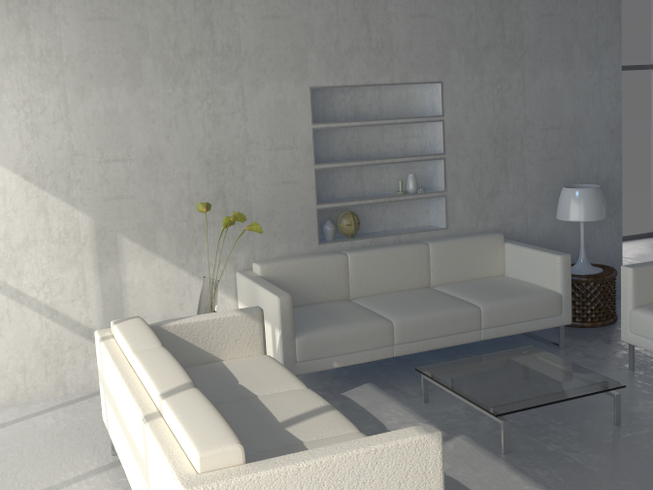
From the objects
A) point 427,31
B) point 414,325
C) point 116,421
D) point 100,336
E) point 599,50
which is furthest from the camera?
point 599,50

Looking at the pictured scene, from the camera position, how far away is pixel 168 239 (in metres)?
5.09

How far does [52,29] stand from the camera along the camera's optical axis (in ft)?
15.4

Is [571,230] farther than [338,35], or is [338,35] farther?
[571,230]

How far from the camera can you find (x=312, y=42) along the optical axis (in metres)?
5.25

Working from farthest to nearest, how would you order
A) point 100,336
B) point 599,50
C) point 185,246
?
point 599,50 > point 185,246 > point 100,336

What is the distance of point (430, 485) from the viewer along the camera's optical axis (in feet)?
8.66

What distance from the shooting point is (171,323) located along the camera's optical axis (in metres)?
4.12

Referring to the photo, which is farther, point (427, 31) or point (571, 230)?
point (571, 230)

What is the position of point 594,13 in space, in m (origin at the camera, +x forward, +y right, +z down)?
(5.98, 1.90, -1.65)

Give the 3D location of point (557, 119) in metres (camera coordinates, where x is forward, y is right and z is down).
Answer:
(5.99, 1.63, -0.88)

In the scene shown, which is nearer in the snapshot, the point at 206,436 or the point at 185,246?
the point at 206,436

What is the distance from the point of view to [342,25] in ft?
17.4

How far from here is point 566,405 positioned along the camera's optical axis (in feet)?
14.3

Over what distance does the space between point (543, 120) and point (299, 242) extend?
1972mm

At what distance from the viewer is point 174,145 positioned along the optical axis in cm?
503

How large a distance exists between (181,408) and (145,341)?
870 mm

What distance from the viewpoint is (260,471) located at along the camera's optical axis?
2436 mm

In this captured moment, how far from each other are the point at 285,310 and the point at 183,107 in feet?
4.54

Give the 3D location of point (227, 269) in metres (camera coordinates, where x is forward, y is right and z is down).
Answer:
(5.25, -0.60, 0.15)

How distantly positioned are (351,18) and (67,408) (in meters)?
2.83

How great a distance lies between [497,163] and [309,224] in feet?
4.67

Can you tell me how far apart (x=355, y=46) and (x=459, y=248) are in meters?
1.46
